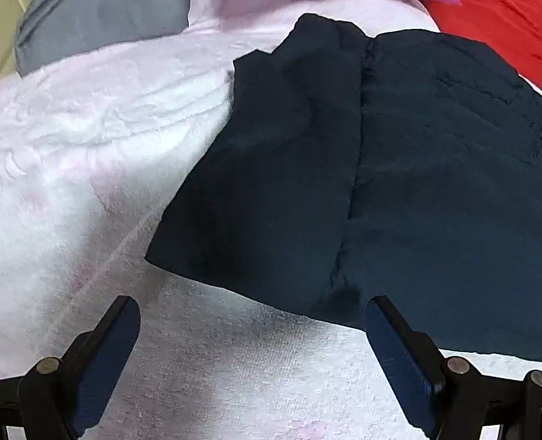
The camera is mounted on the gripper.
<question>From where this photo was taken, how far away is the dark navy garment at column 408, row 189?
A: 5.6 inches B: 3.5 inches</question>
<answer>A</answer>
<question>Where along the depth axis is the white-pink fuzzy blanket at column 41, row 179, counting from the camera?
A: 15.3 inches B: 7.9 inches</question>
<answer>B</answer>
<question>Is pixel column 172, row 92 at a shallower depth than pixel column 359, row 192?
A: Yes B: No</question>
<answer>B</answer>
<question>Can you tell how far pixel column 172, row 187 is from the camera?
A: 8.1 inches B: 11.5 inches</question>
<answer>A</answer>
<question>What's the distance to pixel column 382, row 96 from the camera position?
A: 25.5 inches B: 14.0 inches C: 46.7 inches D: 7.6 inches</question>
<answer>D</answer>
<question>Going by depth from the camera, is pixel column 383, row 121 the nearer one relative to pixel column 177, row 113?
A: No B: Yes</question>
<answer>B</answer>
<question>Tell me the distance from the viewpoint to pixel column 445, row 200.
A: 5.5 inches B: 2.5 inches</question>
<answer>A</answer>
